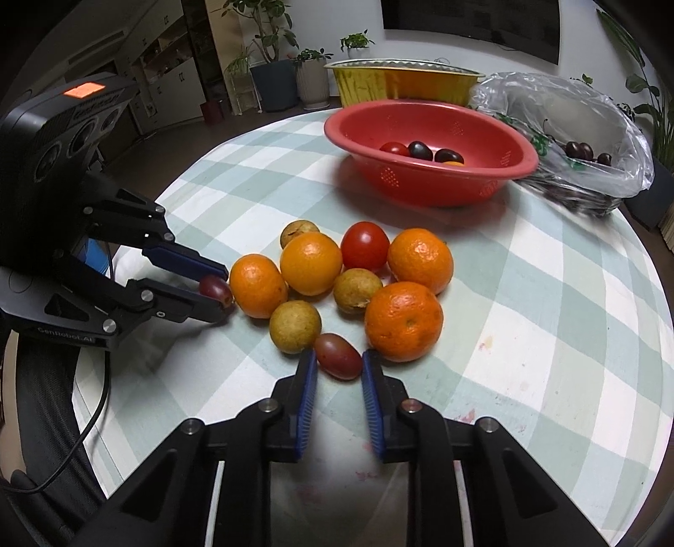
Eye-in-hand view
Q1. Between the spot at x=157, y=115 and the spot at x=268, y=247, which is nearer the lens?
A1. spot at x=268, y=247

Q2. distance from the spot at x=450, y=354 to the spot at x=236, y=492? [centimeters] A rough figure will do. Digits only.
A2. 12

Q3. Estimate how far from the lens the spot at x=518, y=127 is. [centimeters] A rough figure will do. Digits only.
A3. 18

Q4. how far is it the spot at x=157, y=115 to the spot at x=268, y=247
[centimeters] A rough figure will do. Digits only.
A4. 494

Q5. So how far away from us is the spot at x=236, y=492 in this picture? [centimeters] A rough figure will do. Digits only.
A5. 4

